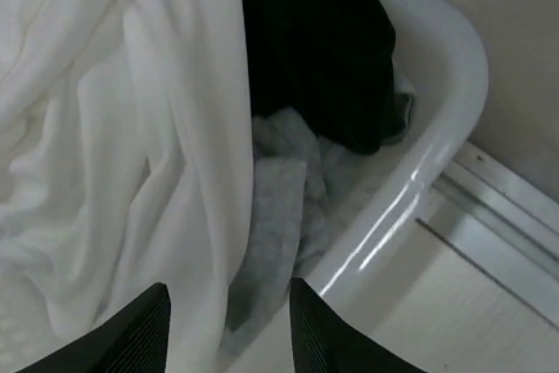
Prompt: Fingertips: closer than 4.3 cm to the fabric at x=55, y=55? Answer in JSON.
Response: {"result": false}

